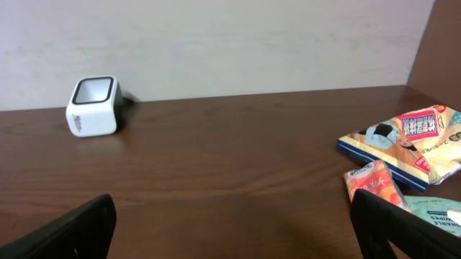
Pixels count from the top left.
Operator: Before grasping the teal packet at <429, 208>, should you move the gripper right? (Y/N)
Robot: Y
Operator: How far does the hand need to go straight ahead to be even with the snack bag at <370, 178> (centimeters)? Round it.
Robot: 17 centimeters
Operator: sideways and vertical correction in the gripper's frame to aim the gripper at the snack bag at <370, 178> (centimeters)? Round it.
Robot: right by 18 centimeters; down by 11 centimeters
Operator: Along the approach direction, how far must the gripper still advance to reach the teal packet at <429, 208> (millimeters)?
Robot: 132 millimeters
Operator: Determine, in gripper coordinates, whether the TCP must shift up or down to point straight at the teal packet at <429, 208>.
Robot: down
